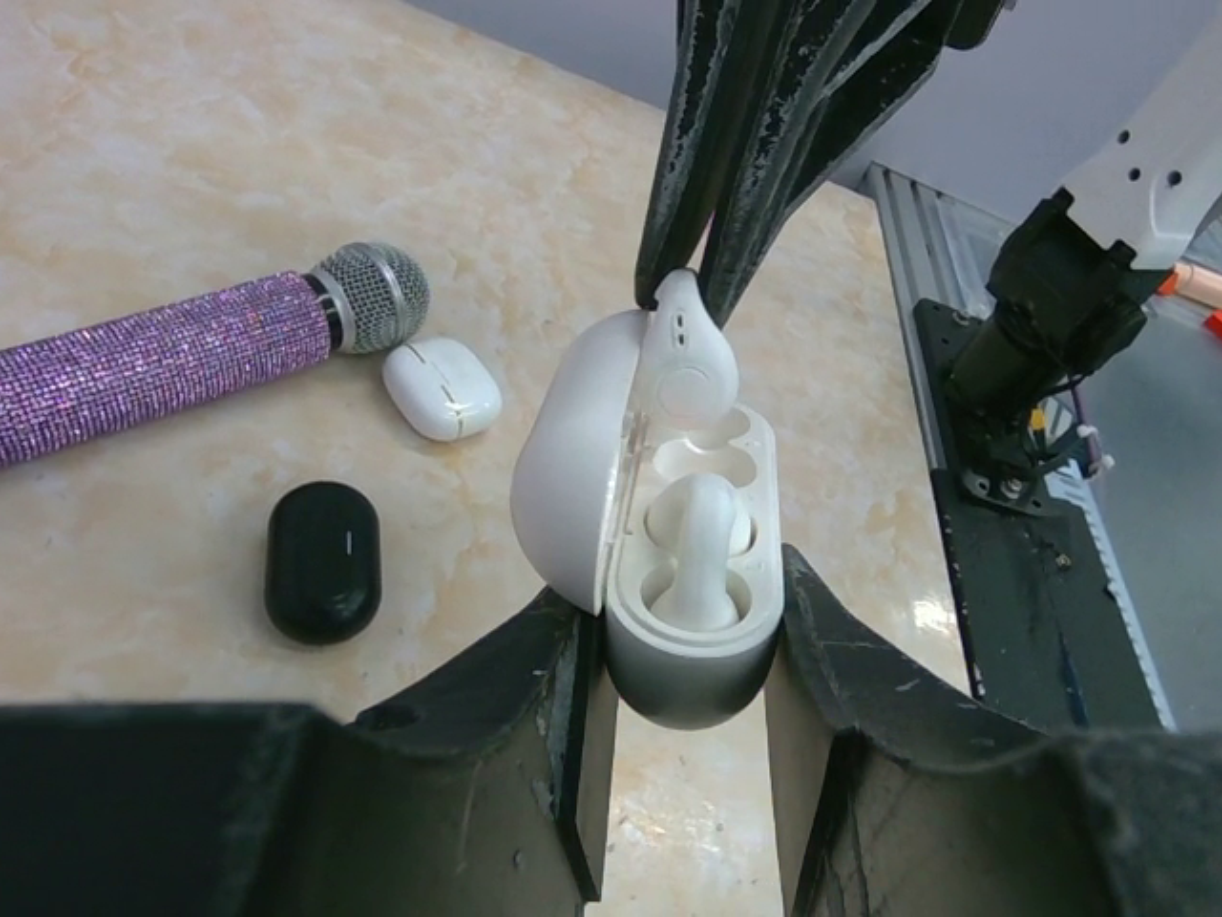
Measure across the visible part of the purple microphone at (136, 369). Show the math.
Physical size ≈ 3.8 cm
Opposite edges: (121, 319), (152, 418)
Apparent size = √((152 − 121)² + (418 − 319)²) = 104 px
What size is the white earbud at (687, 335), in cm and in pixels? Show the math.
Physical size ≈ 2.5 cm
Opposite edges: (687, 270), (687, 428)
Apparent size = 428 − 270 = 158 px
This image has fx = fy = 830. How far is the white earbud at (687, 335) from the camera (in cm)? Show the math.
Depth = focal length × physical size ÷ apparent size = 830 × 2.5 ÷ 158 = 13.1 cm
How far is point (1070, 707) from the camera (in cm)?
42.5
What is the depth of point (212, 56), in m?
0.50
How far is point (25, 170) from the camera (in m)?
0.39
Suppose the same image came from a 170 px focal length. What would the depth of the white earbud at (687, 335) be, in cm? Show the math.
Depth = focal length × physical size ÷ apparent size = 170 × 2.5 ÷ 158 = 2.7 cm
